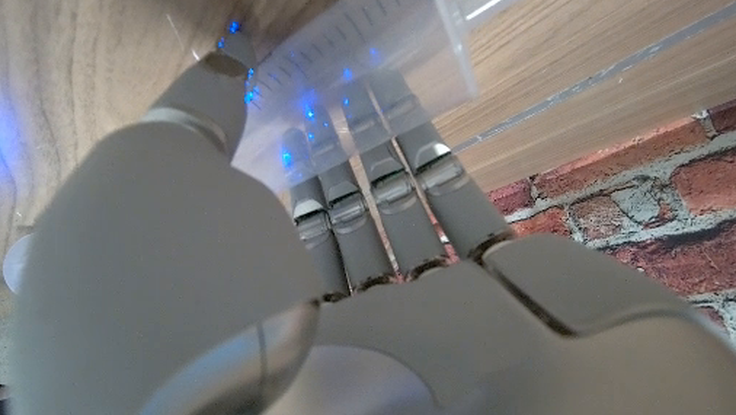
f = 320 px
> Estimate how far from the lens point (5, 67) is. (Unit: cm)
9.8 cm
> Which is closest to the camera between point (329, 2) and point (511, 159)?
Point (329, 2)
> How much is the distance from point (329, 2) to point (601, 117) in cm?
32.5 cm
> Which has the lower depth value, point (601, 117) or point (486, 58)?
Point (486, 58)
